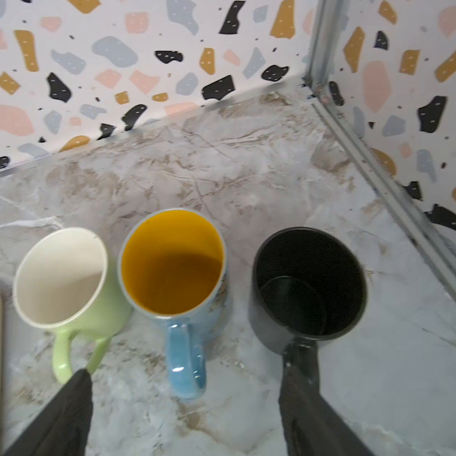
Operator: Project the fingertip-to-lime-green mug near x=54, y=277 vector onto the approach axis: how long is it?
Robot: In the gripper's forward direction, the gap from the tips to the lime-green mug near x=54, y=277 measures 0.155 m.
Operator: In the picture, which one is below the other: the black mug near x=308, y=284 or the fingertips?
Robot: In the picture, the fingertips are below the black mug near x=308, y=284.
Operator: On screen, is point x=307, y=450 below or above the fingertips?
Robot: In the picture, point x=307, y=450 is below the fingertips.
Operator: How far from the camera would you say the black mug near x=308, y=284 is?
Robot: From where the picture was taken, the black mug near x=308, y=284 is about 0.290 m away.
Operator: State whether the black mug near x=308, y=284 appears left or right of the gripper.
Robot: Measured against the claw, the black mug near x=308, y=284 lies right.
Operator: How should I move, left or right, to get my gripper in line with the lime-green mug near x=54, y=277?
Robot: The side of the gripper that the lime-green mug near x=54, y=277 is on is the left.
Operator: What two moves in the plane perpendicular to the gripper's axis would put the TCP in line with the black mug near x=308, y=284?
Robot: To line the gripper up with the black mug near x=308, y=284 in its own frame, it should move 0.123 m to the right and 0.095 m down.
